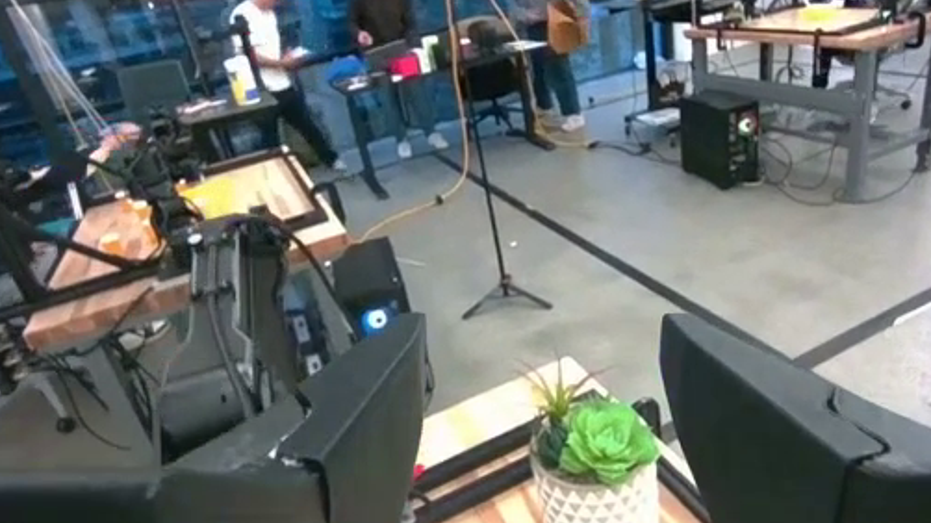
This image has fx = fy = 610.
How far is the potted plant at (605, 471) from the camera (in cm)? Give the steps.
Real span ≈ 12.5 cm
Endpoints: (533, 471), (655, 471)
Span in the image = 655 - 533 = 122 px
Distance from the camera = focal length * real span / span in the image = 610 * 12.5 / 122 = 62.5 cm
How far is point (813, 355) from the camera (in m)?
2.204
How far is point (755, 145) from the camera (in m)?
3.576
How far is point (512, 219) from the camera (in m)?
3.802
